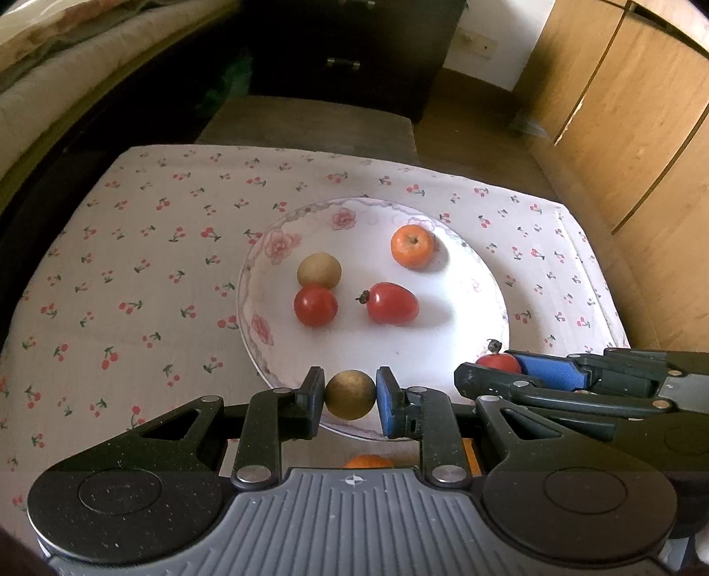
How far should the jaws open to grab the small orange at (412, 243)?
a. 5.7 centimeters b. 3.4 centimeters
b
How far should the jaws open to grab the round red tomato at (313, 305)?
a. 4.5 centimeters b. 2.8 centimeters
b
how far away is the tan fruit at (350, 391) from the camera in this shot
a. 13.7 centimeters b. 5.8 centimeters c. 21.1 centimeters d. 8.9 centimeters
a
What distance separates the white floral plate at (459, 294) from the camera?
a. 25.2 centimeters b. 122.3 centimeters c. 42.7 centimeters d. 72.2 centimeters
a
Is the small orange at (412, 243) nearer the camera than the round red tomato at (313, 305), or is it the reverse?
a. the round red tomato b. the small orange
a
